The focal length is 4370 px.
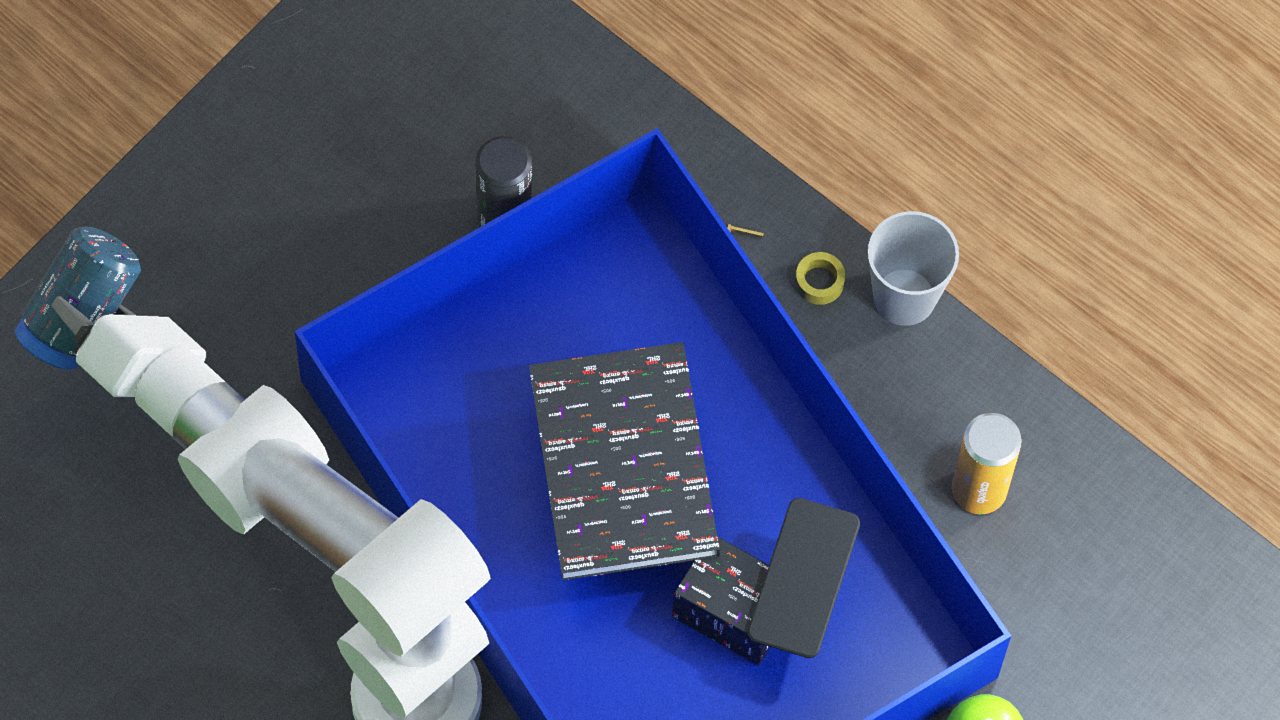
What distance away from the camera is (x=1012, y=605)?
4105mm

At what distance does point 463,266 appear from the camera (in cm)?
415.5

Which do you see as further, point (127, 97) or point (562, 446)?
point (127, 97)

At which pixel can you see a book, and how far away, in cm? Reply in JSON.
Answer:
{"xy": [623, 461], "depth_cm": 406.5}

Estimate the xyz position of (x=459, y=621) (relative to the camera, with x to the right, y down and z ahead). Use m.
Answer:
(-0.160, 0.232, 3.868)

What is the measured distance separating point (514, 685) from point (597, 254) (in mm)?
474

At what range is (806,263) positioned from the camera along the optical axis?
4.215 meters

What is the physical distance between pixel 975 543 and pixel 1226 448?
1.028m

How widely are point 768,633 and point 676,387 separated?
25.7cm

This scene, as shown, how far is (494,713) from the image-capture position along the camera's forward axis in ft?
13.292

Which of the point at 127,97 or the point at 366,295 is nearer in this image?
the point at 366,295

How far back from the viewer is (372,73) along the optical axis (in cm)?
430.3

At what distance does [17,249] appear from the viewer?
5145mm

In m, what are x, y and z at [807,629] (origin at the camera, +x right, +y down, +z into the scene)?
(0.153, 0.247, 4.001)

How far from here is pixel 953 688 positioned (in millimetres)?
4010

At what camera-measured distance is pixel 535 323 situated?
420.1 cm

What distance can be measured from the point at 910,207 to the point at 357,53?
1.076 metres
